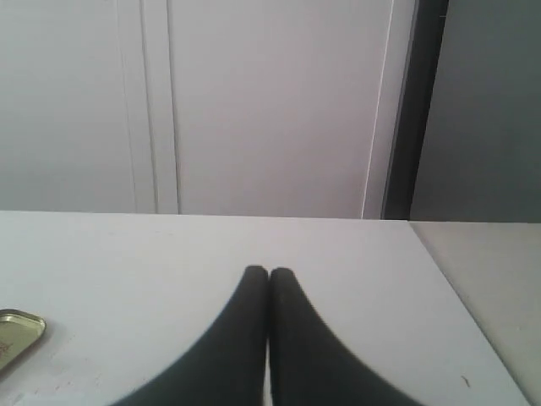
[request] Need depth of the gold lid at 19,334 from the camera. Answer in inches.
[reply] 18.7 inches.
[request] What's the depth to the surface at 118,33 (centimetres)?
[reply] 83.7 centimetres.
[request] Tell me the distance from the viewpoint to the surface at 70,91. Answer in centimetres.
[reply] 88.3 centimetres.
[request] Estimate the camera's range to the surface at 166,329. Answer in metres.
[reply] 0.489 metres.
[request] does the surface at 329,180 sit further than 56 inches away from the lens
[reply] No.
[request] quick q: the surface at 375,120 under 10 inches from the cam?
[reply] No.
